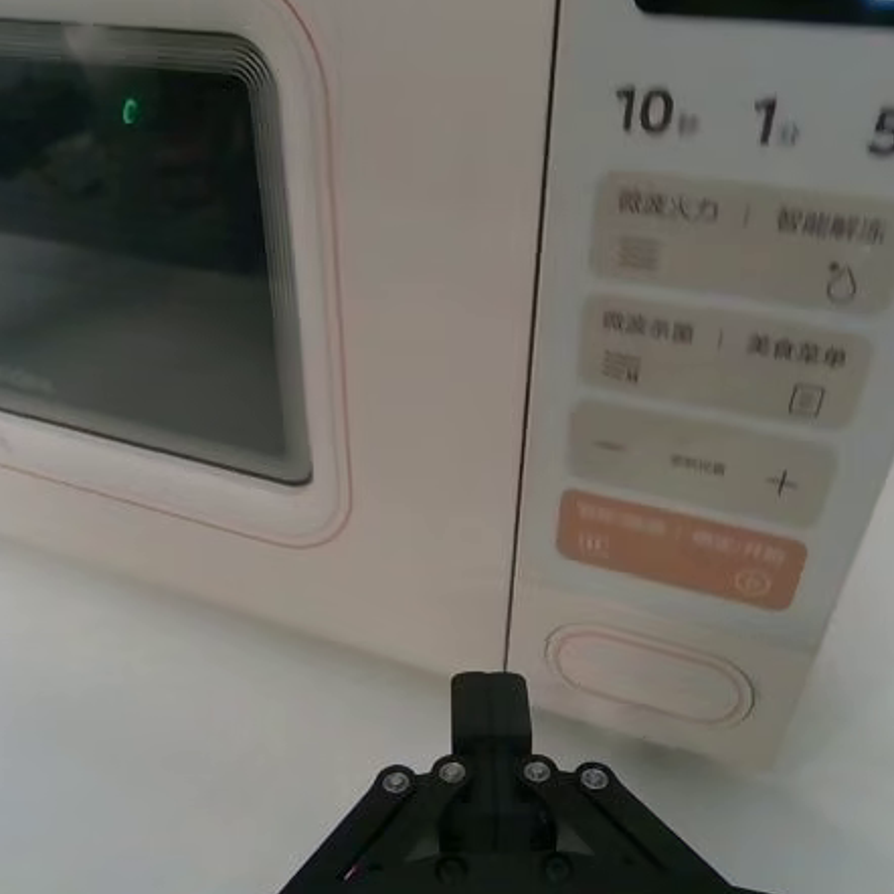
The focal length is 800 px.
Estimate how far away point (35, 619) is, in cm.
29.4
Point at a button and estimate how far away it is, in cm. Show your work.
Location: (652, 678)
Edges: (549, 645), (751, 703)
Size in pixels = √((751 − 549)² + (703 − 645)²) = 210 px
Actual size ≈ 5.7 cm
Distance from the camera = focal length × actual size ÷ size in pixels = 800 × 5.7 ÷ 210 = 21.7 cm
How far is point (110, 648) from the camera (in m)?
0.28
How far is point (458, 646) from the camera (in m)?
0.24
